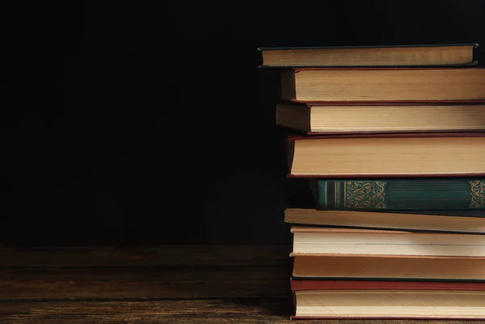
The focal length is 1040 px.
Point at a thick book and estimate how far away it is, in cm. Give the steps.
Pixel: (369, 56)
Edge pixels: (261, 56), (473, 54)
Size in pixels = √((473 − 261)² + (56 − 54)²) = 212 px
True size ≈ 20.0 cm
Depth = focal length × true size / size in pixels = 1040 × 20.0 / 212 = 98.1 cm
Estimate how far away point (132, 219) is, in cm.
127.5
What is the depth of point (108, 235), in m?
1.279
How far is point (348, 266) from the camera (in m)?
0.976
